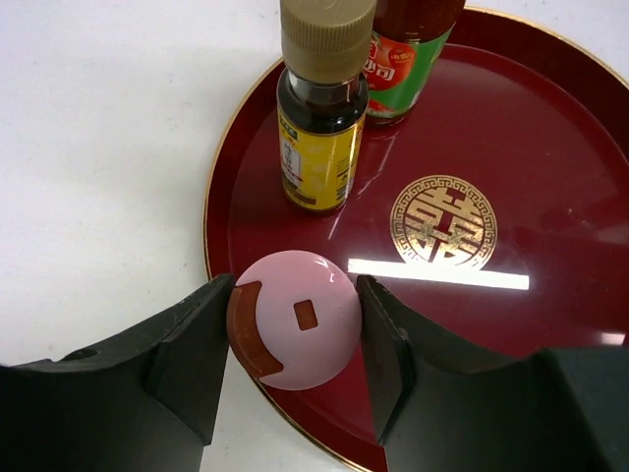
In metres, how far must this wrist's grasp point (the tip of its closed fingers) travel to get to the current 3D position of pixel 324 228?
0.103

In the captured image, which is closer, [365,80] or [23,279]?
[365,80]

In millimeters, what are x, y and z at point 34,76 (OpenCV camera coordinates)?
(-197, -119, 274)

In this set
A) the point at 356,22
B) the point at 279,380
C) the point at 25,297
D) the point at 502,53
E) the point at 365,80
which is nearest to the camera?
the point at 356,22

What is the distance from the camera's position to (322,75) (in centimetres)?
12.2

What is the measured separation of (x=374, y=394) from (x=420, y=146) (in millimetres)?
194

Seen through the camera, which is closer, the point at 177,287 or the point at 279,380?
the point at 279,380

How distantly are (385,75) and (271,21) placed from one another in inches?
5.08

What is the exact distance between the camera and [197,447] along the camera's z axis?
104 mm

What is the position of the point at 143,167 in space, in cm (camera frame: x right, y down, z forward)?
(-11.1, -5.0, 25.9)

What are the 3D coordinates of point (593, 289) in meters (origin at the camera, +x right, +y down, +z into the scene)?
(0.182, 0.031, 0.241)

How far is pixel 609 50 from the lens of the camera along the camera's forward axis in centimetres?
28.6

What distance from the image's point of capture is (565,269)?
0.244 meters

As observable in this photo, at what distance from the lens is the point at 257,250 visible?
24.5cm

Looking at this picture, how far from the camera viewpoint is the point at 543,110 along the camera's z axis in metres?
0.270

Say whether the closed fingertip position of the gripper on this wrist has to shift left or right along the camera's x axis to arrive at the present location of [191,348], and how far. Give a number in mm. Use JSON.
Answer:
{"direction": "left", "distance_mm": 25}

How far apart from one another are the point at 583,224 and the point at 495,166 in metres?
0.068

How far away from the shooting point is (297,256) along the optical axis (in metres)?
0.133

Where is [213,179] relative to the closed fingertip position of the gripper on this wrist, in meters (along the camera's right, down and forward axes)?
(-0.052, -0.054, 0.082)

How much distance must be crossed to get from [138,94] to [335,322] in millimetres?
234

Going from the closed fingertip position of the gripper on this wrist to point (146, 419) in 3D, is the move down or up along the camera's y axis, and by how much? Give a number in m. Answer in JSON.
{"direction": "down", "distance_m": 0.018}

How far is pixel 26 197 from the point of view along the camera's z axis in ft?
0.832

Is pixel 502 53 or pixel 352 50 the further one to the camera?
pixel 502 53

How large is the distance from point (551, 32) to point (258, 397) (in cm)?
30.6

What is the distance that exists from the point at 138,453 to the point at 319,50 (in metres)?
0.111

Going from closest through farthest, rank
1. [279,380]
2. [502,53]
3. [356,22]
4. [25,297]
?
[356,22] < [279,380] < [25,297] < [502,53]

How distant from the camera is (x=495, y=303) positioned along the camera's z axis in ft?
0.782
